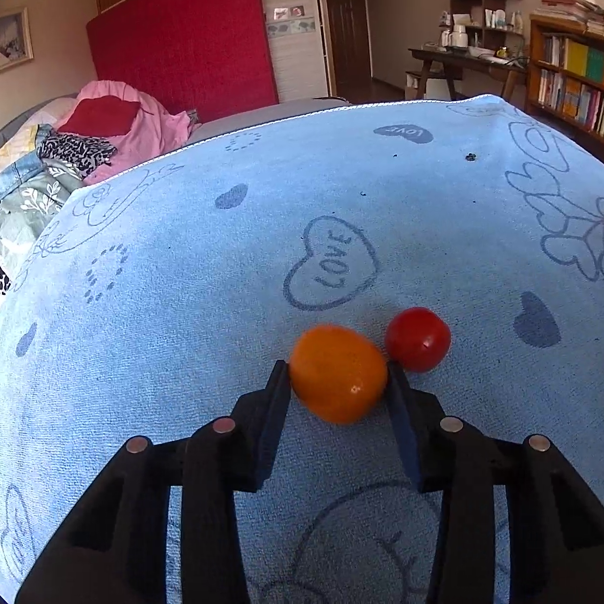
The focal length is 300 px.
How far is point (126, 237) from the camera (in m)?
0.222
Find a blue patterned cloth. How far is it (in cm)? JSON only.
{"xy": [157, 302], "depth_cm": 16.8}
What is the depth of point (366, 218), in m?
0.208
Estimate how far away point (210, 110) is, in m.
2.284
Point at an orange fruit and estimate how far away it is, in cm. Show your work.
Position in the image: (336, 369)
Endpoints: (294, 345), (377, 400)
Size in the image = sqrt((377 - 294)^2 + (400 - 345)^2) = 100 px
Real size ≈ 3.8 cm
Distance = focal length * real size / size in the image = 300 * 3.8 / 100 = 11.4 cm
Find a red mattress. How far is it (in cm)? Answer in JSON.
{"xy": [208, 59], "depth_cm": 195.2}
